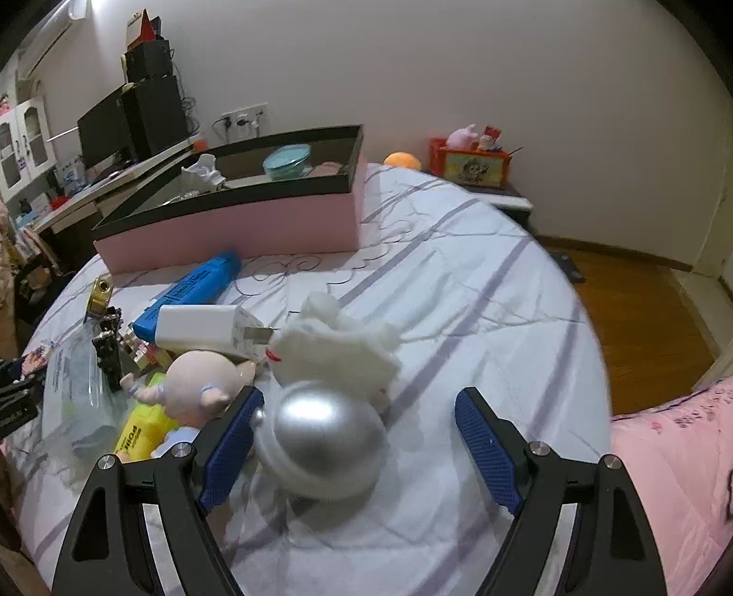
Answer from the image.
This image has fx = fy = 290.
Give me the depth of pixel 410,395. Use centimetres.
Around 12.0 cm.
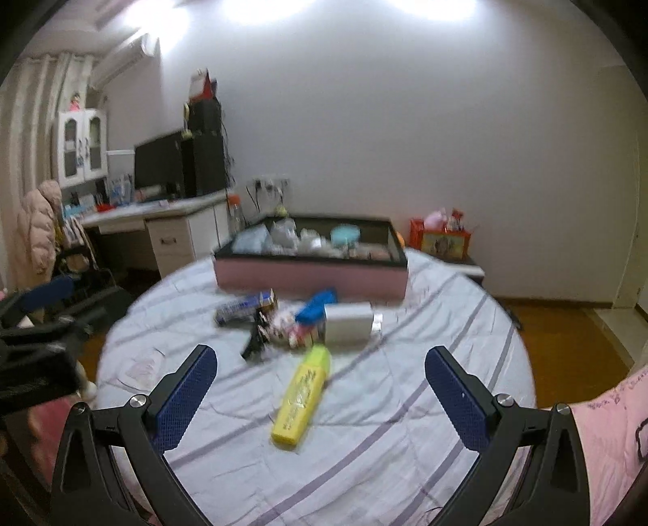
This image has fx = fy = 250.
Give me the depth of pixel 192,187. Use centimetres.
Around 115.9 cm.
